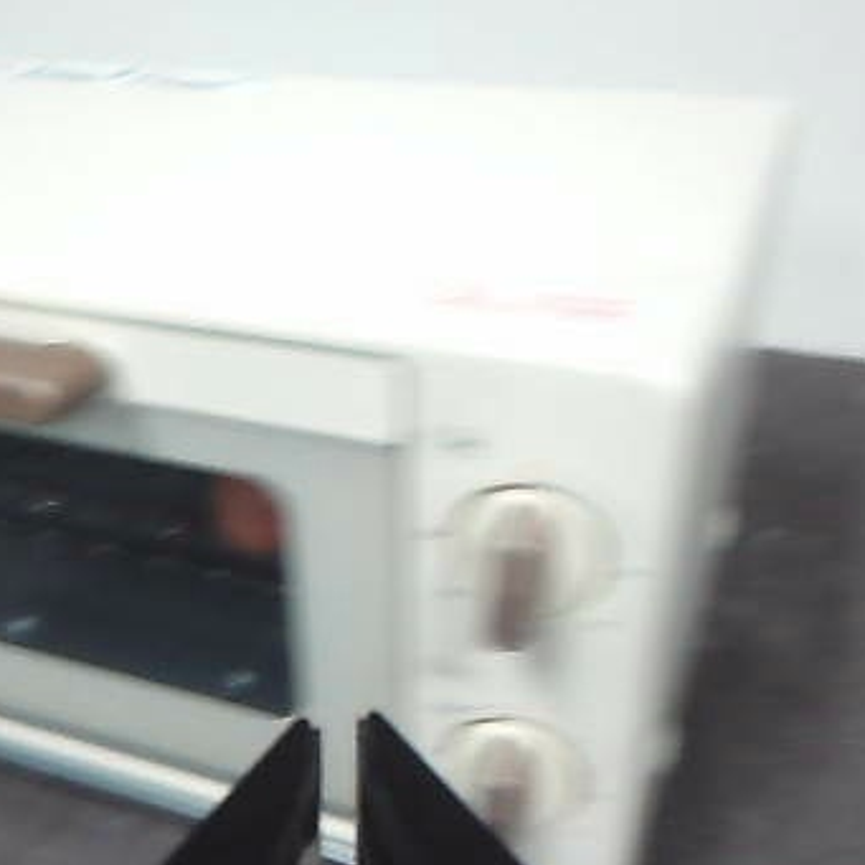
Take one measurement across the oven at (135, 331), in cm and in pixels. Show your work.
Actual span ≈ 26.7 cm
Edge pixels: (59, 776), (179, 78)
Span in pixels = √((179 - 59)² + (776 - 78)²) = 708 px
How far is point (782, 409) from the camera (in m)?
0.619
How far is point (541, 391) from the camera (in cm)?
25.0
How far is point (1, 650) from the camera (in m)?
0.388
